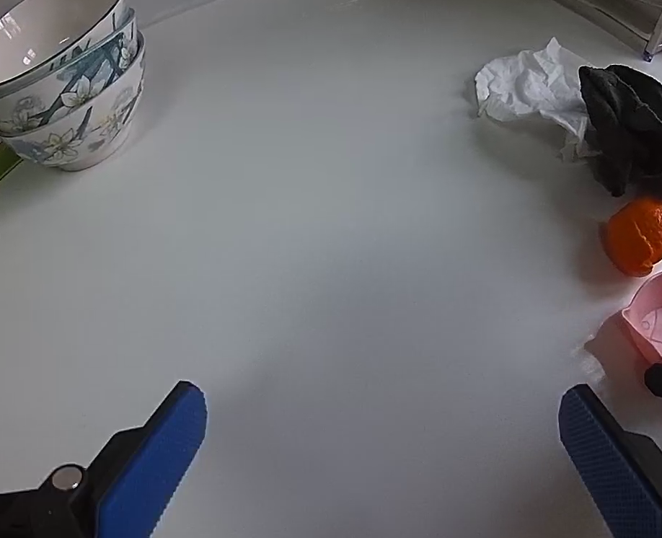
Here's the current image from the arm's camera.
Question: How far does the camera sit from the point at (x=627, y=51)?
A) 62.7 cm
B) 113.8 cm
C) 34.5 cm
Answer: C) 34.5 cm

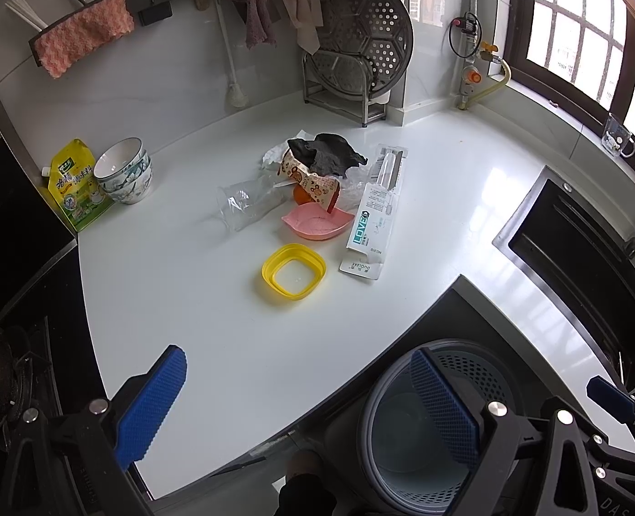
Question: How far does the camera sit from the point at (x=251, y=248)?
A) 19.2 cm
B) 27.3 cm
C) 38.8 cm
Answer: C) 38.8 cm

